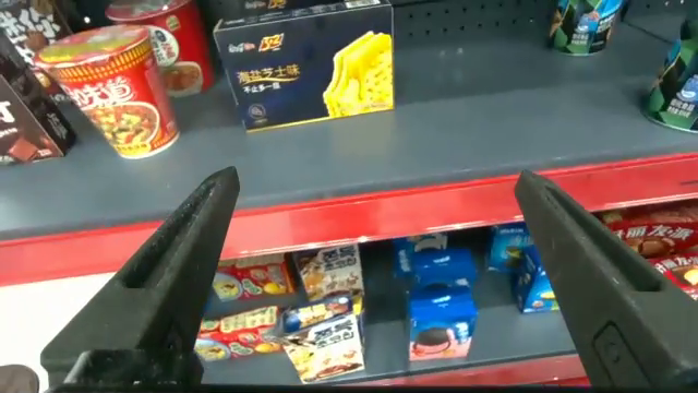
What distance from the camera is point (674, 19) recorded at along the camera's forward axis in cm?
49.1

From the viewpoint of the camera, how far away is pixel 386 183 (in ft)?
0.93

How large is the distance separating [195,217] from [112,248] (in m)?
0.24

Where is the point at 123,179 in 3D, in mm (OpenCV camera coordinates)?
(-202, -18, 317)

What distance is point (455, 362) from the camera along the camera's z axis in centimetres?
55.6

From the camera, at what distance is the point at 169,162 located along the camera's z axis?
1.083 feet

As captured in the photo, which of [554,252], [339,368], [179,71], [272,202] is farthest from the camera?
[339,368]

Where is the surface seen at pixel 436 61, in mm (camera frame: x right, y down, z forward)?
(111, -175, 450)

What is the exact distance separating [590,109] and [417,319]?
0.33 metres

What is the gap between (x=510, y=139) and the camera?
1.041 feet

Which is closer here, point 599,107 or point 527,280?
point 599,107

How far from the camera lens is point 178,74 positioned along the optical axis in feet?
1.33

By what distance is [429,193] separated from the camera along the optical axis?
278 mm

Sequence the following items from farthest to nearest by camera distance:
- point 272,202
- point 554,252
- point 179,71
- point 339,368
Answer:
point 339,368
point 179,71
point 272,202
point 554,252

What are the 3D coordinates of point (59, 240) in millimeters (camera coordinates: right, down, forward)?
(-225, 32, 272)

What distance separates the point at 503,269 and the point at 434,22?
450 mm

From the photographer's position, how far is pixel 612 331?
0.08m

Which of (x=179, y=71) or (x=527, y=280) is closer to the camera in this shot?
(x=179, y=71)

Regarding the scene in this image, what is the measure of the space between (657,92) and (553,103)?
0.08 metres

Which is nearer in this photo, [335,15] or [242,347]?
[335,15]

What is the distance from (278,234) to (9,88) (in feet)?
0.90

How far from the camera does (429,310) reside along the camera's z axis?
49.8 cm

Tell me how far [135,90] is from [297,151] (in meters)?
0.14
